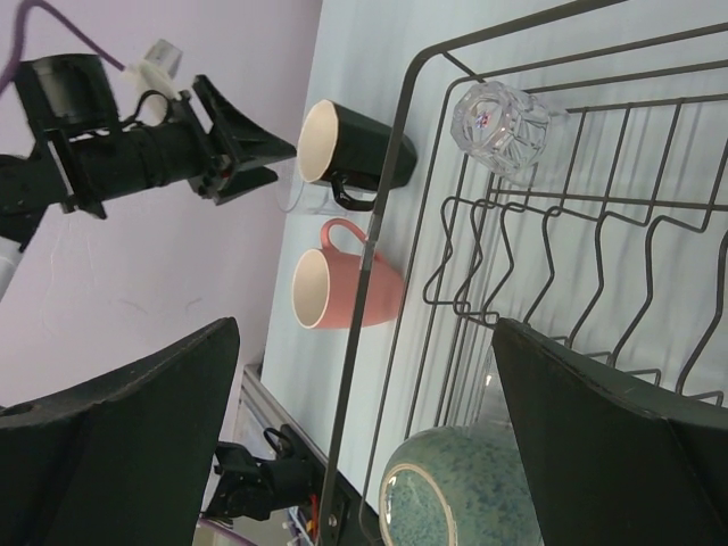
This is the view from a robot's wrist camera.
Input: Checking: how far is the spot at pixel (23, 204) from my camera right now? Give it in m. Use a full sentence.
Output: In camera coordinates, the spot at pixel (23, 204) has a depth of 0.345 m.
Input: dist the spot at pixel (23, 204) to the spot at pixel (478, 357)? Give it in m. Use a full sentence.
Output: The 3D distance between the spot at pixel (23, 204) and the spot at pixel (478, 357) comes to 0.393 m.
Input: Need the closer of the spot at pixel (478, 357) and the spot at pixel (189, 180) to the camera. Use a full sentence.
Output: Of the spot at pixel (478, 357) and the spot at pixel (189, 180), the one in front from the camera's view is the spot at pixel (478, 357).
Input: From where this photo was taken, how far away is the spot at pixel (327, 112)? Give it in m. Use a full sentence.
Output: In this image, the depth of the spot at pixel (327, 112) is roughly 0.439 m.
